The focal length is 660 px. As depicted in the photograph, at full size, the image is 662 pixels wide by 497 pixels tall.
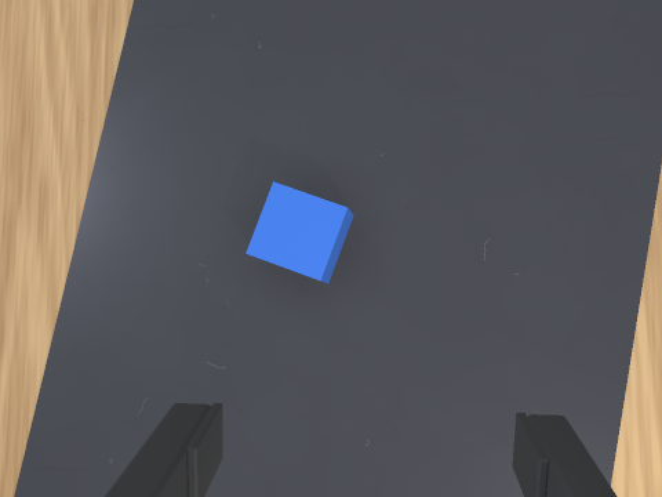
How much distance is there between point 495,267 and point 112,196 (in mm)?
289

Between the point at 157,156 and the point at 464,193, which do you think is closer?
the point at 464,193

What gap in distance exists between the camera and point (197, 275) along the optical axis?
49.0cm

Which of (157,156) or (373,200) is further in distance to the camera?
(157,156)

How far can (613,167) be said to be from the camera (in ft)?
1.478

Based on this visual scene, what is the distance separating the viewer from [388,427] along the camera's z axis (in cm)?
45.6

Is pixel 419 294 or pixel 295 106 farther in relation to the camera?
pixel 295 106

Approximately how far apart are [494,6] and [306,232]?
21.7 centimetres

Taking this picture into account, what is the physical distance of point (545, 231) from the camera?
0.453 m

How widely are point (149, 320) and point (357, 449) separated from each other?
0.177 metres

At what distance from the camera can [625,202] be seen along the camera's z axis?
1.465 ft

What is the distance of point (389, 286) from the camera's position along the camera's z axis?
1.530 ft

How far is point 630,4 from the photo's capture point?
0.461 metres

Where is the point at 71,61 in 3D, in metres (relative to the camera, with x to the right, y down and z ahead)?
(-0.202, -0.145, 0.528)

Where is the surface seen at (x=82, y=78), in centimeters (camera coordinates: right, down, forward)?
(-19.2, -13.2, 52.5)

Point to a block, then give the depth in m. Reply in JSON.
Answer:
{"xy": [301, 232], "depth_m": 0.448}

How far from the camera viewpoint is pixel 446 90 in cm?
47.6

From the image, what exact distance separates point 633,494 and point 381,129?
305mm
